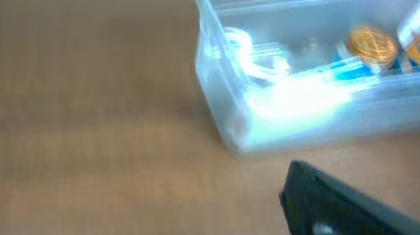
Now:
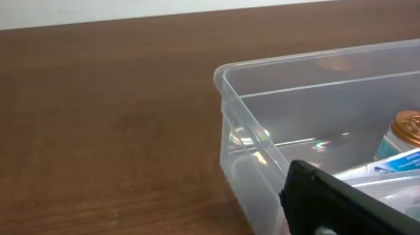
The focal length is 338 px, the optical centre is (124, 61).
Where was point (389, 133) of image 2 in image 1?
[342, 46]
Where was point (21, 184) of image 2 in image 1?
[18, 85]
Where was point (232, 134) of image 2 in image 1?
[207, 45]
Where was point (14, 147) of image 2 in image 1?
[8, 52]
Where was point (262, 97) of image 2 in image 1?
[238, 13]
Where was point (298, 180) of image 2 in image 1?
on the gripper
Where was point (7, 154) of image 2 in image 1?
[3, 59]
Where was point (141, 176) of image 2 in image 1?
[125, 79]
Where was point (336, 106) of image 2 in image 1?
[304, 21]
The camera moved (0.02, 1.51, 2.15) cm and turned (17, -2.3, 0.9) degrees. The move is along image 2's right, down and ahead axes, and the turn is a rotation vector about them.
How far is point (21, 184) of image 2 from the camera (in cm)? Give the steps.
Same point in image 1: (18, 85)
Lens distortion: small
Corrected for the turn = (18, 85) rotated by (-17, 2.3, -0.9) degrees = (27, 192)
Shift in y = 192 - 184 = 8 px, too small to triangulate
Depth ≈ 30.9 cm
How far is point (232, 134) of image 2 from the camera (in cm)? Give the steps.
Same point in image 1: (207, 45)
Lens distortion: small
Corrected for the turn = (207, 45) rotated by (-17, 2.3, -0.9) degrees = (225, 146)
Shift in y = 146 - 134 = 12 px
Pixels from centre = 146 - 61 = 85 px
Depth = (focal length * move down - pixels from centre * move ahead) / shift = (338 * 1.51 - 85 * 2.15) / 12 = (510.38 - 182.75) / 12 = 327.63 / 12 = 27.3 cm
